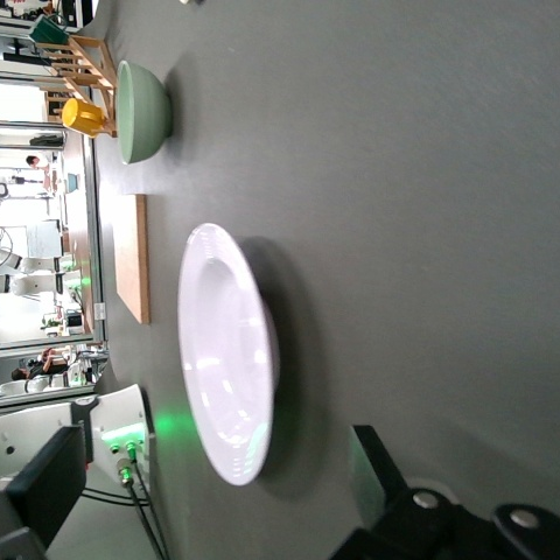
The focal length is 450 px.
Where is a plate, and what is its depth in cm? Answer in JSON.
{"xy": [228, 341], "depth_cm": 42.2}
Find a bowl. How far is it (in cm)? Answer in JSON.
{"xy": [142, 104], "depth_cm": 55.7}
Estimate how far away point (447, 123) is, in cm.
19.0
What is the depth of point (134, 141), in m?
0.571
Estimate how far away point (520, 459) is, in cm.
16.9
